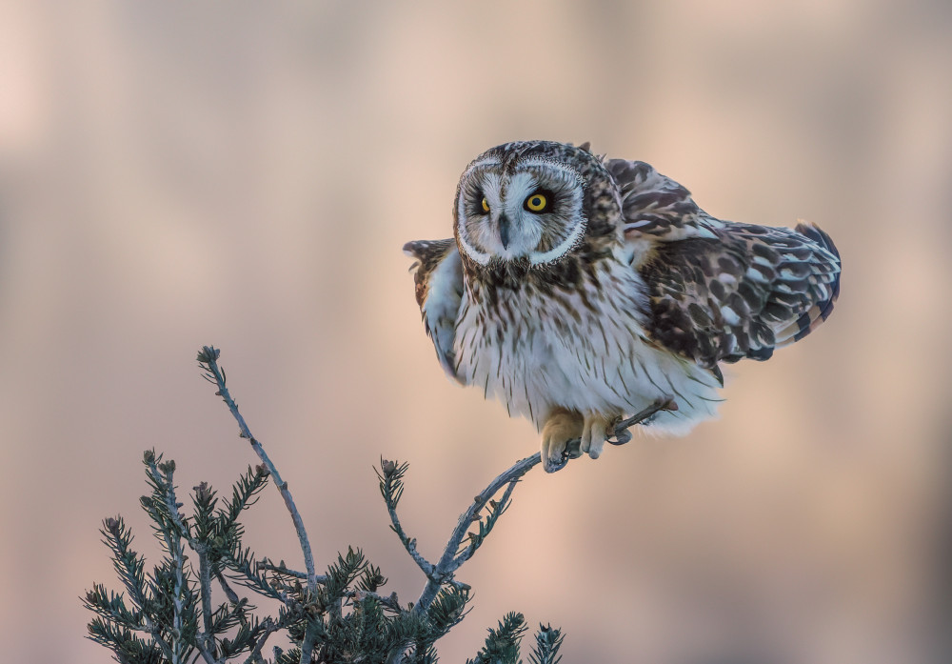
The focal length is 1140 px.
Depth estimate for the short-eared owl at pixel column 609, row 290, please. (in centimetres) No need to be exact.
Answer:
66 centimetres
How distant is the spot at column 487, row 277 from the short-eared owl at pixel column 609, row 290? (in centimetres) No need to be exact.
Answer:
7 centimetres
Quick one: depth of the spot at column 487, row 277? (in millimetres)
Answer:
674 millimetres
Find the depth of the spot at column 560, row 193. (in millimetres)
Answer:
641 millimetres
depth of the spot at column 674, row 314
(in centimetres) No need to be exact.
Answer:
66 centimetres
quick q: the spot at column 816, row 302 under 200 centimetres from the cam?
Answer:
Yes
